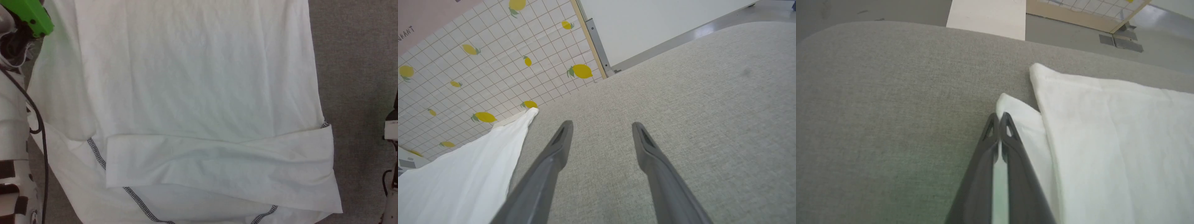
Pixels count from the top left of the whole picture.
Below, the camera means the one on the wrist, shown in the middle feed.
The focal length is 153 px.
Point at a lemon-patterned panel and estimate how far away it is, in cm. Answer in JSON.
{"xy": [475, 62], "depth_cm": 65.9}
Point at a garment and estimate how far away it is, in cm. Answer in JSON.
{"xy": [460, 174], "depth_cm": 22.8}
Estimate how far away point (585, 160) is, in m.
0.156
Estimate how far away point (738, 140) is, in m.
0.116
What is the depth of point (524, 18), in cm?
59.4
